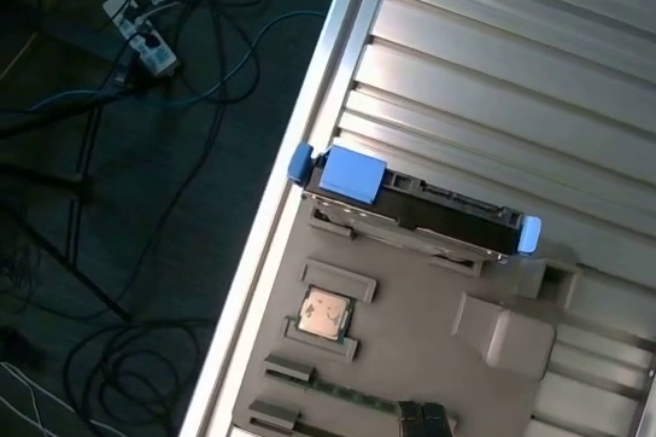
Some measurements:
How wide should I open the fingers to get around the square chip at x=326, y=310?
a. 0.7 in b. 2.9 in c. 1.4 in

c. 1.4 in

